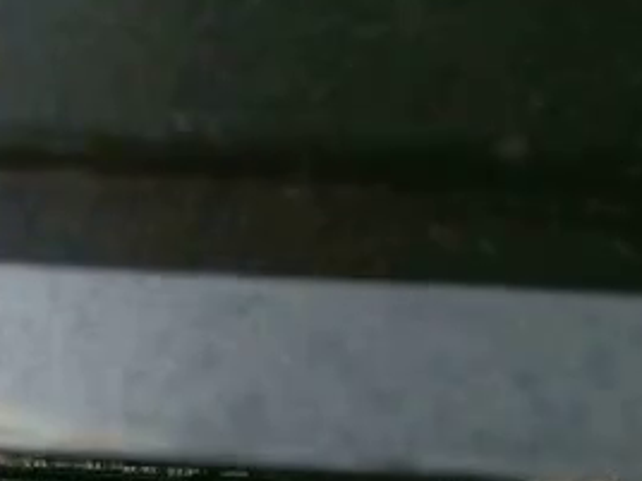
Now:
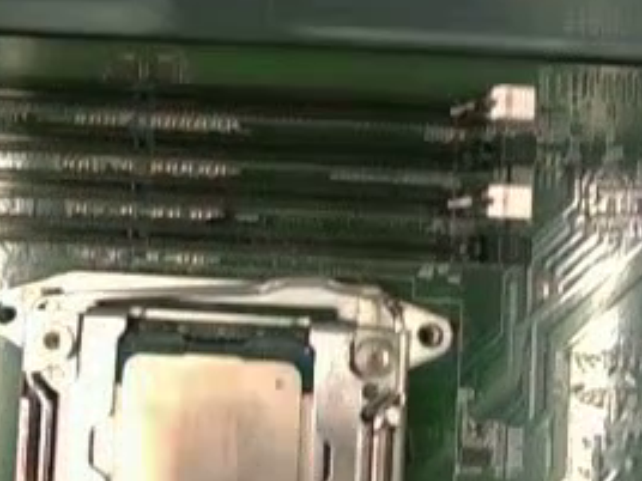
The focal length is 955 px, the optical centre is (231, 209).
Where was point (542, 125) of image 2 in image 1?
hidden
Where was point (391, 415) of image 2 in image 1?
out of view
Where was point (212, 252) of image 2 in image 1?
out of view
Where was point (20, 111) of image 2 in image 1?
out of view
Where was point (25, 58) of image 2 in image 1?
out of view
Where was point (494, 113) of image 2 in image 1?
hidden
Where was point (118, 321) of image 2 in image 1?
out of view
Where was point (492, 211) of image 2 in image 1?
out of view
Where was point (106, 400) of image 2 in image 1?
out of view
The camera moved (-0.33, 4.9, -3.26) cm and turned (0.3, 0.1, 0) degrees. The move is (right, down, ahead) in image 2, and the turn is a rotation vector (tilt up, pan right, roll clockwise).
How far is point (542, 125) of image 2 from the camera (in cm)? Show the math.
In image 1: hidden, so can't triangulate
Depth ≈ 21.2 cm
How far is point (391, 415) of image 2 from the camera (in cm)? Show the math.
In image 1: out of view, so can't triangulate
Depth ≈ 20.3 cm
